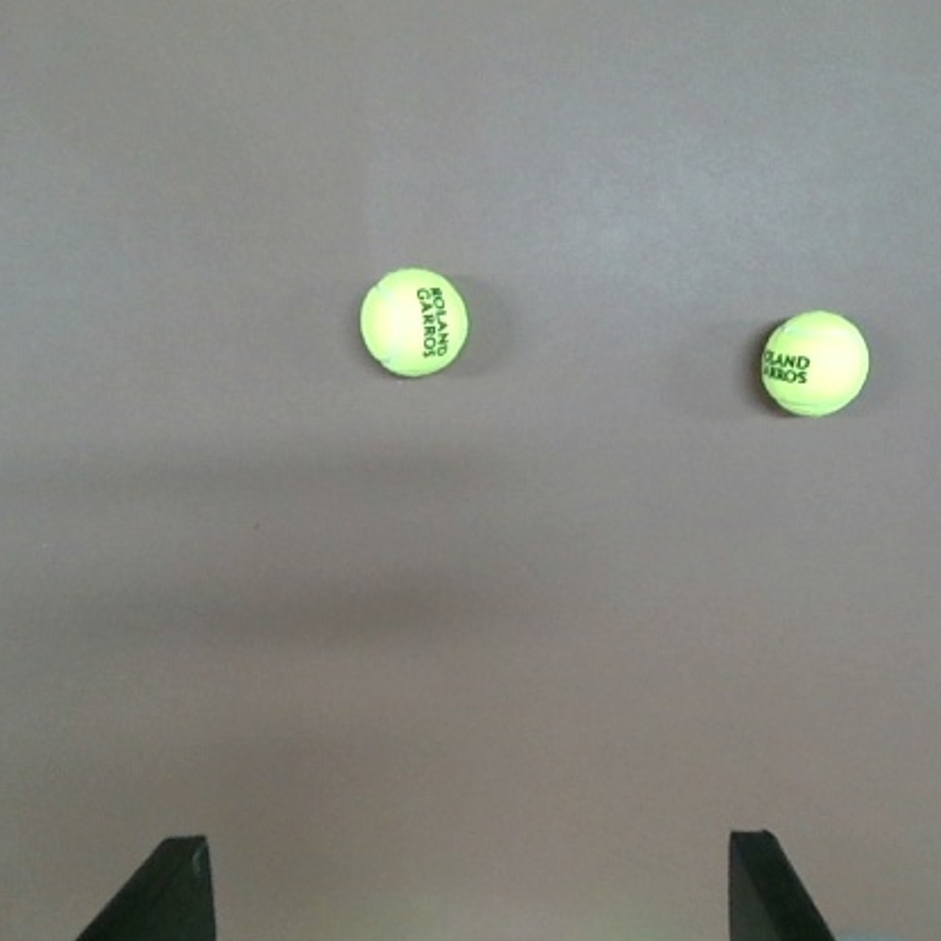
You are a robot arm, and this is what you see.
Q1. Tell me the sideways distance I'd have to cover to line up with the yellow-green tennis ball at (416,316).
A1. Left 5.7 cm.

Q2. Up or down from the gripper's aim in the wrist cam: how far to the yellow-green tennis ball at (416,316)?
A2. Up 14.8 cm.

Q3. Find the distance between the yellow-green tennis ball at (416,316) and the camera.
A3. 55.3 cm.

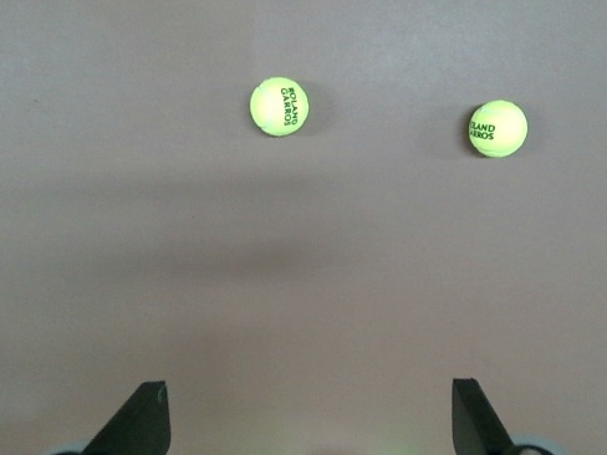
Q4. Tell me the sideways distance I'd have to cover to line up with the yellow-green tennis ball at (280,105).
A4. Left 5.7 cm.

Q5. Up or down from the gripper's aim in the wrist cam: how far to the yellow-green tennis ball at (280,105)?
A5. Up 13.8 cm.

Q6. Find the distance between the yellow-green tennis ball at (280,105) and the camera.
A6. 55.7 cm.

